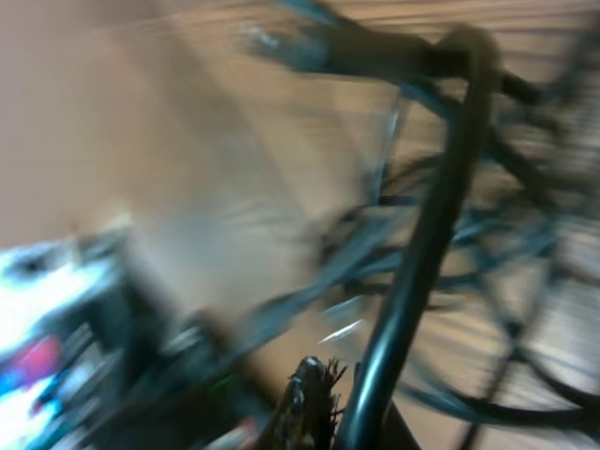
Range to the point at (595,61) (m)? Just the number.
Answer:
0.14
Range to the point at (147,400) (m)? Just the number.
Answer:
0.44
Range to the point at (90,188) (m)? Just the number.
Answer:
0.89
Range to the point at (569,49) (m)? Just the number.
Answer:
0.15
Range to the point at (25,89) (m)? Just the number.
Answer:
0.79
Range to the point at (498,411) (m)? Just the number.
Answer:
0.22
